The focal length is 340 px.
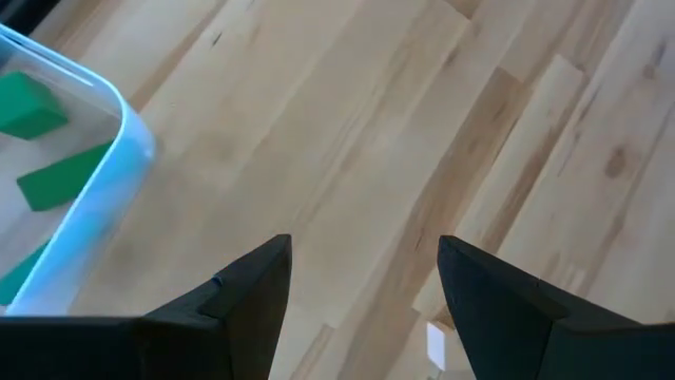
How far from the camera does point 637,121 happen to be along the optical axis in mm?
341

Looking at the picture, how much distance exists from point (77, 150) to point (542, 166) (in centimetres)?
39.3

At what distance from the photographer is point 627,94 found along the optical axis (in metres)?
0.34

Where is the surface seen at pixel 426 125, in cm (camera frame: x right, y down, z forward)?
(7.7, -6.0, 30.3)

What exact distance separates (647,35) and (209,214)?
46.3 centimetres

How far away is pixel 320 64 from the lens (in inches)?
11.41

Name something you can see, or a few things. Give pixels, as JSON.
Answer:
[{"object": "green-block bin", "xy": [105, 201]}]

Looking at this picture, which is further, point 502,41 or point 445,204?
point 502,41

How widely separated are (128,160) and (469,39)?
0.991ft

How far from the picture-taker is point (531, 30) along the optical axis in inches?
12.88

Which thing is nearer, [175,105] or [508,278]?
[508,278]

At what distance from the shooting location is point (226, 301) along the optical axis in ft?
0.21

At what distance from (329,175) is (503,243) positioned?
0.556 feet

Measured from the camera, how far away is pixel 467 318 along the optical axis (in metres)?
0.09

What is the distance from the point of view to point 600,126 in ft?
1.09

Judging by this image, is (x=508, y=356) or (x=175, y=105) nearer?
(x=508, y=356)

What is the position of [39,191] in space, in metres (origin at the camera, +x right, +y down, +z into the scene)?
(-0.209, -0.001, 0.235)

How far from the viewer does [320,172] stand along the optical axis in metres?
0.28
